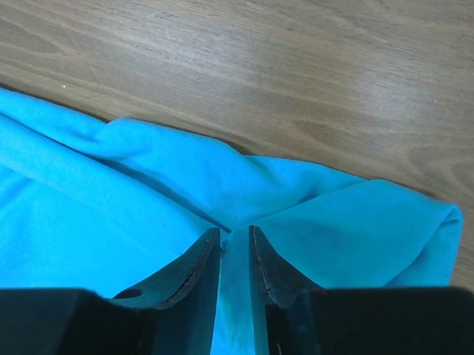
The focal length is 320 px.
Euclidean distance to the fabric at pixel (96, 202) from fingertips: 0.096 meters
